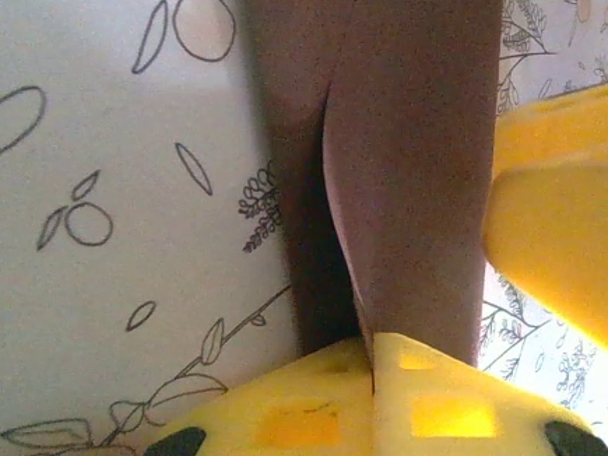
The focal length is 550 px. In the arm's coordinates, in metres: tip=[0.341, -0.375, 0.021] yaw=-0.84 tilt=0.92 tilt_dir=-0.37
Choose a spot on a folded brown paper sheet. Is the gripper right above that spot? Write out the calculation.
Folded brown paper sheet: pixel (401, 94)
Spot straight below the gripper: (348, 354)
Error right in the picture ≈ 0.007 m
Error up in the picture ≈ 0.046 m
Picture right, in the arm's axes = (cos(yaw), sin(yaw)) = (cos(-0.84), sin(-0.84)) = (0.667, -0.745)
Picture up, in the arm's axes = (-sin(yaw), cos(yaw)) = (0.745, 0.667)
Move = error right × picture right + error up × picture up = 0.007 × (0.667, -0.745) + 0.046 × (0.745, 0.667) = (0.039, 0.025) m
Goal = tip + move = (0.341, -0.375) + (0.039, 0.025) = (0.380, -0.350) m
Distance to move = √(0.039² + 0.025²) = 0.046 m
Lined up (within 0.02 m)? 0.046 ≥ 0.02, so no
